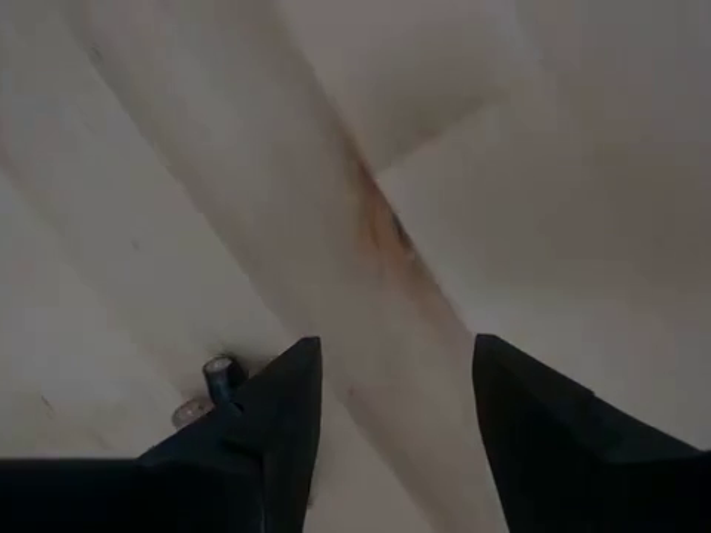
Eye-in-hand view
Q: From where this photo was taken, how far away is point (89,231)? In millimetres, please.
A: Roughly 140 mm from the viewpoint.
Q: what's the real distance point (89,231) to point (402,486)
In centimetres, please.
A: My estimate is 12.3 cm.
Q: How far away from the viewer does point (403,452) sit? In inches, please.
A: It's roughly 5.8 in from the lens.
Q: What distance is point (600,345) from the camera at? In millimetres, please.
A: 124 mm or so.
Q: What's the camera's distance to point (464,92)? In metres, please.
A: The depth is 0.109 m.
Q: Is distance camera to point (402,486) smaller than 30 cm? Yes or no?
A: Yes.
